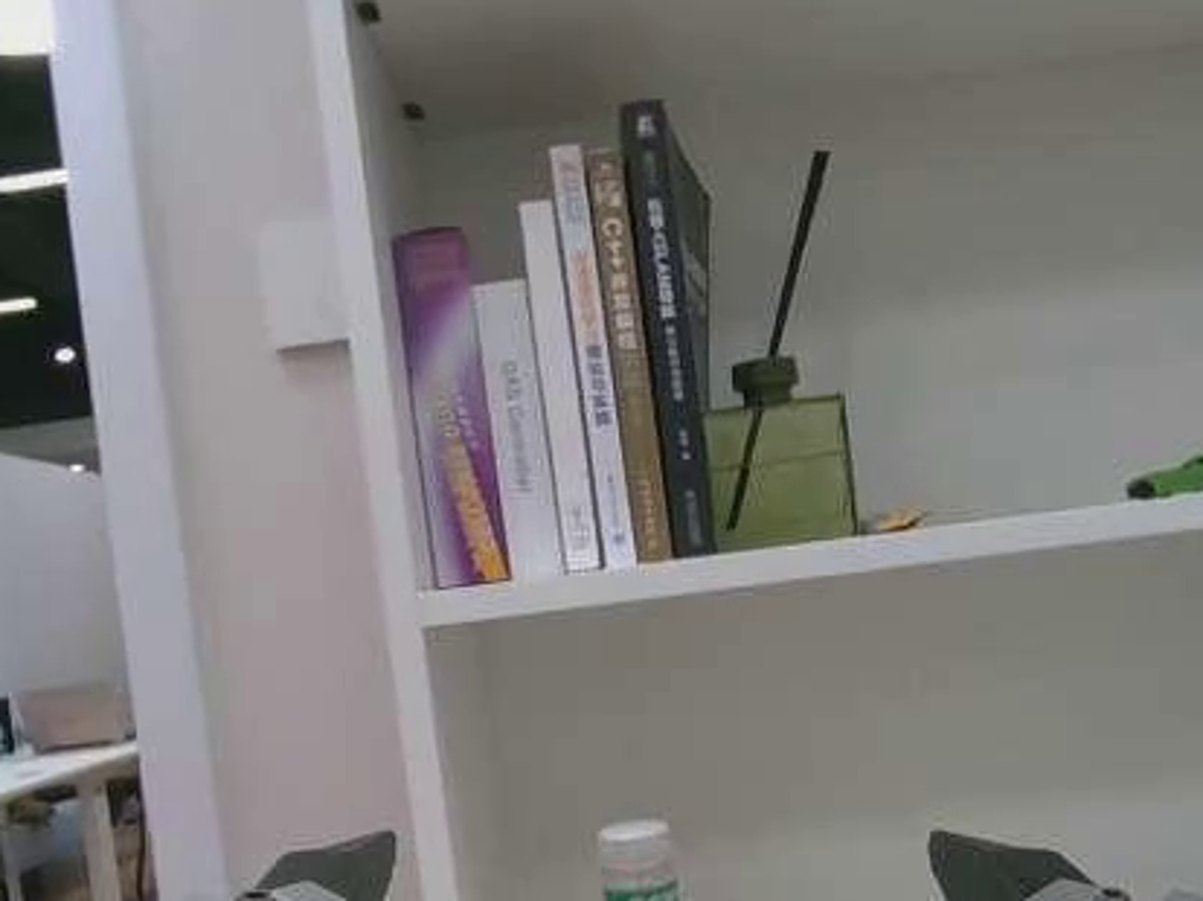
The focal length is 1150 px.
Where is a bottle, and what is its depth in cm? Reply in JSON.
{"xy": [637, 850], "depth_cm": 61.2}
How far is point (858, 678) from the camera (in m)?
0.831
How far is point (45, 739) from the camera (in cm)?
421.1
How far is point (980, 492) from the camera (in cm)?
82.6
